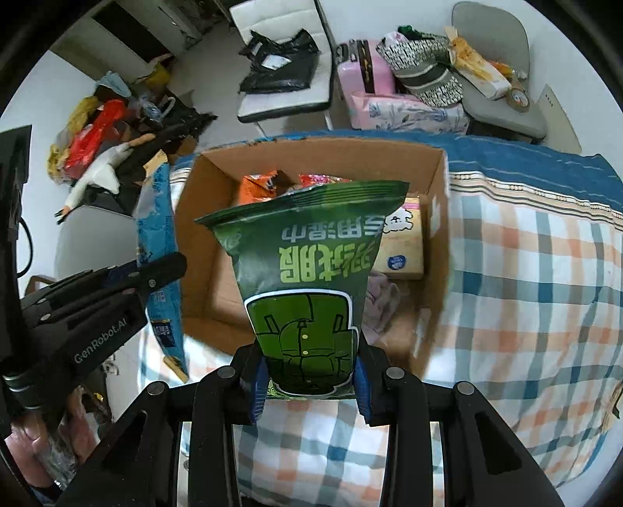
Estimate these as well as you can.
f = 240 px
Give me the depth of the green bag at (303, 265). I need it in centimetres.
approximately 7.8 cm
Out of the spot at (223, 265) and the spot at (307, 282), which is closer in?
the spot at (307, 282)
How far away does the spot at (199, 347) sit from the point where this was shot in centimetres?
approximately 35.7 cm
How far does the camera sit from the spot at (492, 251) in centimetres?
approximately 26.9 cm
